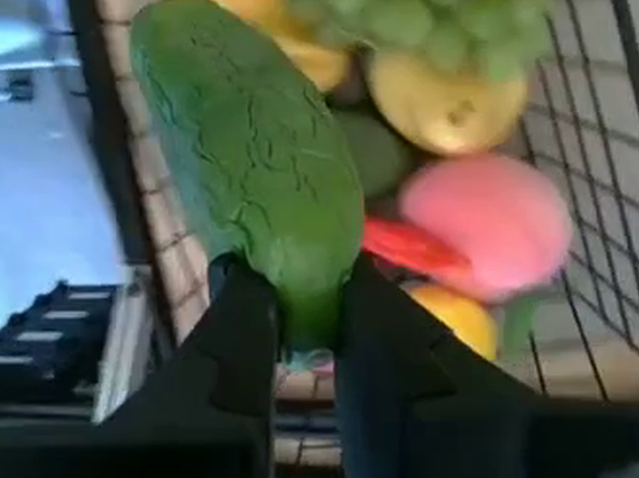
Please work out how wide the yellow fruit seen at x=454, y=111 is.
4 cm.
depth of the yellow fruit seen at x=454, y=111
27 cm.
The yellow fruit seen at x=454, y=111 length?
7 cm.
